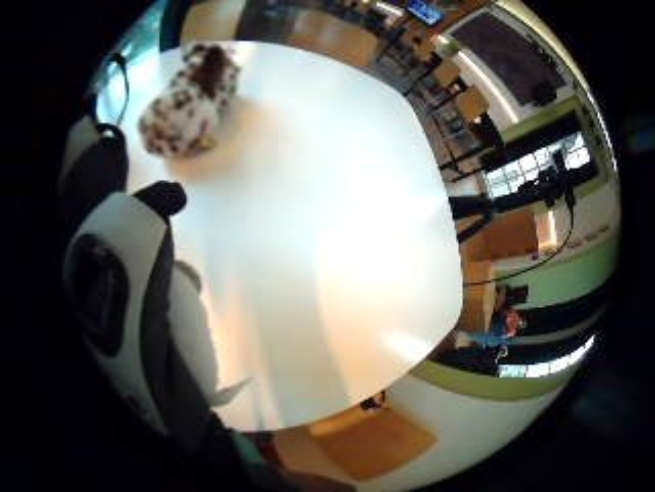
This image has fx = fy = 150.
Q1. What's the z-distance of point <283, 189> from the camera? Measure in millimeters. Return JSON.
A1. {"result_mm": 175}

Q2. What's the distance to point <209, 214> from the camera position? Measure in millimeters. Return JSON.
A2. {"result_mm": 136}

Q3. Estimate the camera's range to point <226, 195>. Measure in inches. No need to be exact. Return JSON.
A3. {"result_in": 6}

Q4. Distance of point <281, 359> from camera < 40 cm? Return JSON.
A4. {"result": true}

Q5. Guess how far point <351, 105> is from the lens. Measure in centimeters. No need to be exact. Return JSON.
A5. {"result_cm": 25}

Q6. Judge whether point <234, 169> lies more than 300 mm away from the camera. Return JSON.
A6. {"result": false}

